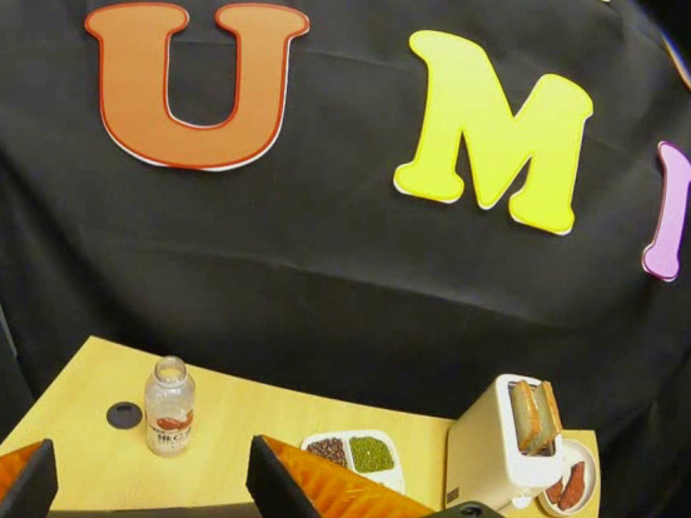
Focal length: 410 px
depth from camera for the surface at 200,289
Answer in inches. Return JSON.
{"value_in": 23.4}
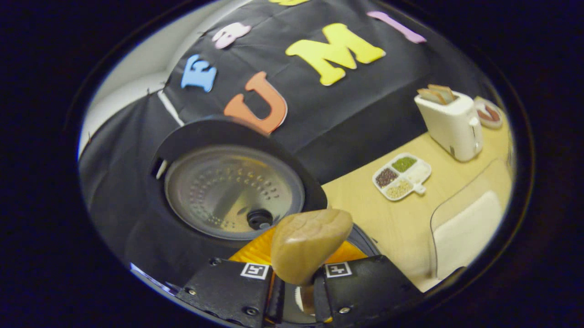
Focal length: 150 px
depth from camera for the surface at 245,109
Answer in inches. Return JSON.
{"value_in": 25.8}
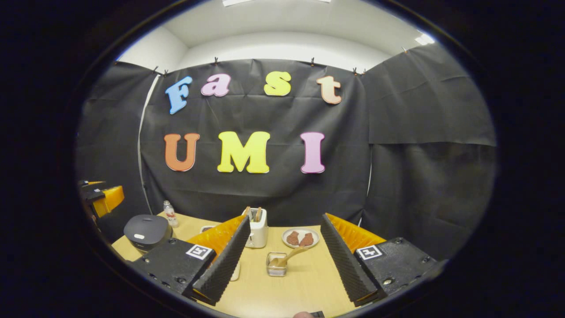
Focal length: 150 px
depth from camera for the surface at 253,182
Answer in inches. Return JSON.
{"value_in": 36.2}
